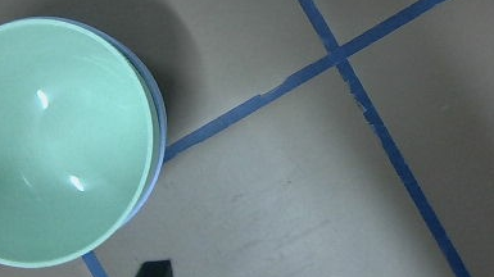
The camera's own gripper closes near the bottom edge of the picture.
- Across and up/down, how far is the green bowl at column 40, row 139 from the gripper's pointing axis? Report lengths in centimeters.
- Go 20.5 cm to the left and 3.2 cm down.
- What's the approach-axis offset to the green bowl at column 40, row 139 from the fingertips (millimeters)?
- Around 265 mm to go.
